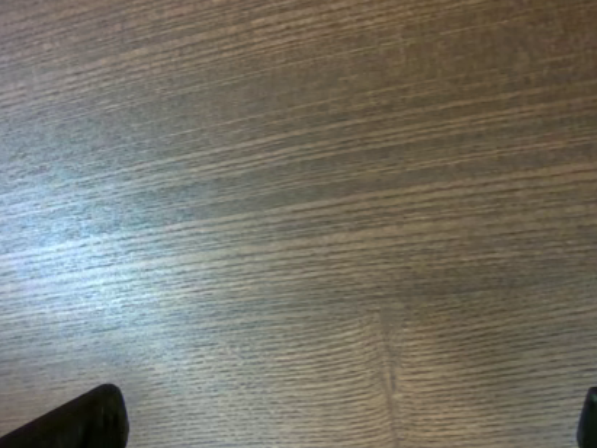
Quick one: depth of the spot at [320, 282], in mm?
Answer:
I'd estimate 176 mm.
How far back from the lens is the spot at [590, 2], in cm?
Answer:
Somewhere near 15 cm.
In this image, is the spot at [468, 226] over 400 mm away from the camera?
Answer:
No.
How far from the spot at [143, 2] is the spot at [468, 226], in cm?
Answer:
About 15 cm.
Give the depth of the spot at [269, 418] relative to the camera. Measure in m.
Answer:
Looks like 0.18 m.
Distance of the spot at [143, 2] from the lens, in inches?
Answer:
8 in or so.
